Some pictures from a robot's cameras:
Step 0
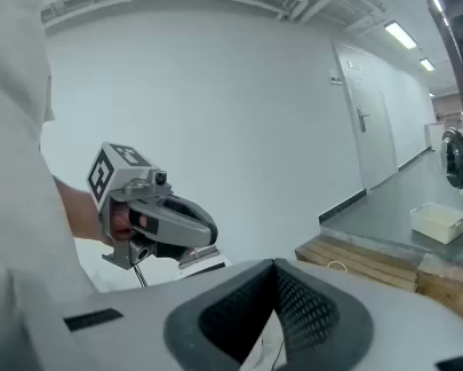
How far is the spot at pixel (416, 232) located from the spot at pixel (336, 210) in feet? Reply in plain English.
The spot at pixel (416, 232) and the spot at pixel (336, 210) are 2.8 ft apart.

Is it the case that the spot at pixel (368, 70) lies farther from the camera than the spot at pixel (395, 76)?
no

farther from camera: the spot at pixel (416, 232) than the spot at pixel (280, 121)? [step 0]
no

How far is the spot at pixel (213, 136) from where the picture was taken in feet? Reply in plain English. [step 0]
The image puts the spot at pixel (213, 136) at a depth of 4.2 ft.

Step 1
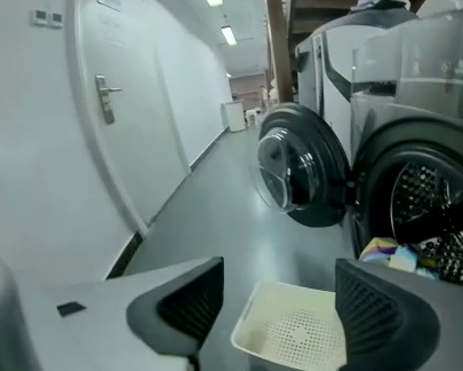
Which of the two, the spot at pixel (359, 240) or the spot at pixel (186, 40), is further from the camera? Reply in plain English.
Between the spot at pixel (359, 240) and the spot at pixel (186, 40), the one lying at greater depth is the spot at pixel (186, 40).

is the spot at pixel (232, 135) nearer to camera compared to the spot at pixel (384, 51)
no

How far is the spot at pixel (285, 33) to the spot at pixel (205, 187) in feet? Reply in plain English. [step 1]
A string stretched from the spot at pixel (285, 33) to the spot at pixel (205, 187) would measure 5.5 ft.

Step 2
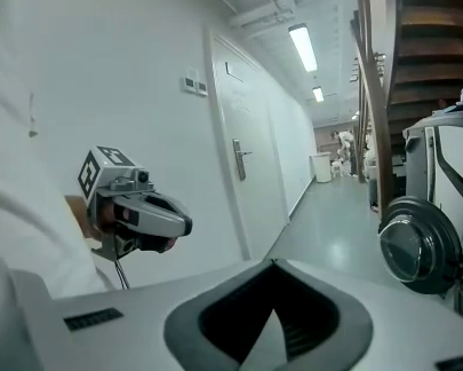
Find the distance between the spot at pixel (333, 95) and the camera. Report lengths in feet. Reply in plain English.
Looking through the camera, the spot at pixel (333, 95) is about 11.1 ft away.

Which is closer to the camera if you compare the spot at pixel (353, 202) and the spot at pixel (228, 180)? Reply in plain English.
When the spot at pixel (353, 202) and the spot at pixel (228, 180) are compared by distance to the camera, the closer is the spot at pixel (228, 180).

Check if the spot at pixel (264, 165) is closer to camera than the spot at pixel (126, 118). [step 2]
no

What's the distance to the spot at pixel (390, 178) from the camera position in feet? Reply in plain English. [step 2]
The spot at pixel (390, 178) sits 4.2 ft from the camera.

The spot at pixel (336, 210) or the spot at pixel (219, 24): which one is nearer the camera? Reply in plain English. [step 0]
Of the spot at pixel (336, 210) and the spot at pixel (219, 24), the lower depth value goes to the spot at pixel (219, 24).

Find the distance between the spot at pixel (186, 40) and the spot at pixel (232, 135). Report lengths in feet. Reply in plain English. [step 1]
The spot at pixel (186, 40) and the spot at pixel (232, 135) sit about 7.0 ft from each other.

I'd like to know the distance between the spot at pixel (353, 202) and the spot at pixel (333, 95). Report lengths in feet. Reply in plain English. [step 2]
distance from the spot at pixel (353, 202) to the spot at pixel (333, 95) is roughly 9.2 ft

